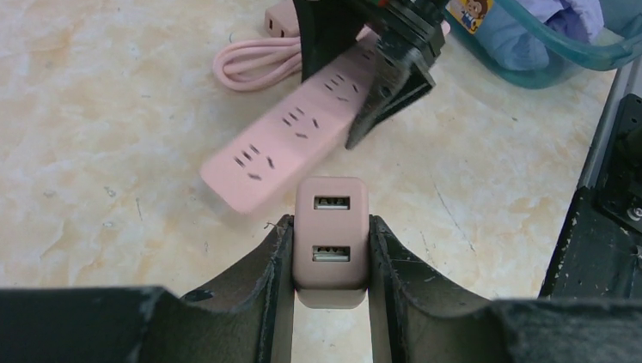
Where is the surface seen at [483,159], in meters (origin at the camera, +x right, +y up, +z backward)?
(0.159, 0.022, -0.357)

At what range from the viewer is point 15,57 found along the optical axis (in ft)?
1.02

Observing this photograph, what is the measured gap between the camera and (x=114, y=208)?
10.55 inches

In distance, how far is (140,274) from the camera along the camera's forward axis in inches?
9.88

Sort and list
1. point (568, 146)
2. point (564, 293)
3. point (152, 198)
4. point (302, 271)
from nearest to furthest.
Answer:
point (302, 271) → point (152, 198) → point (564, 293) → point (568, 146)

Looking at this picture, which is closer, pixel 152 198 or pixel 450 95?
pixel 152 198

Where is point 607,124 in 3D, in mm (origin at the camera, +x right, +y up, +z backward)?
(335, 67, -418)

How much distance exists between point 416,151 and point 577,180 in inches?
6.94

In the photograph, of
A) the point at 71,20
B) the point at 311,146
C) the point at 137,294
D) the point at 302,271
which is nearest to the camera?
the point at 137,294

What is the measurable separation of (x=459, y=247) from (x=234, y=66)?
25.9 centimetres

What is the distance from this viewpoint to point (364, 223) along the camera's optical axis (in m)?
0.12

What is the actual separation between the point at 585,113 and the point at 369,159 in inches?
11.38

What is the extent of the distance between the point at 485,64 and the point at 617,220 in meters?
0.21

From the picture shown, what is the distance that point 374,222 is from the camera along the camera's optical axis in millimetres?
135

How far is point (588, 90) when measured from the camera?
17.40 inches

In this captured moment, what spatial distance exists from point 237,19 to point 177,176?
0.19 meters

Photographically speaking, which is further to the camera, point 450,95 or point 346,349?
point 450,95

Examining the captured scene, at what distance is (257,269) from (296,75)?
29.6cm

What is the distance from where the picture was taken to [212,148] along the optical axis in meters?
0.30

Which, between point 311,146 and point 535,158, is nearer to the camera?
point 311,146

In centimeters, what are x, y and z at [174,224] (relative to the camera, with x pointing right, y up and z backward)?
(-10.5, -3.1, -27.1)

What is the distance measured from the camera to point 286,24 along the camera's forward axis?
14.24 inches

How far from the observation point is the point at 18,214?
254 mm
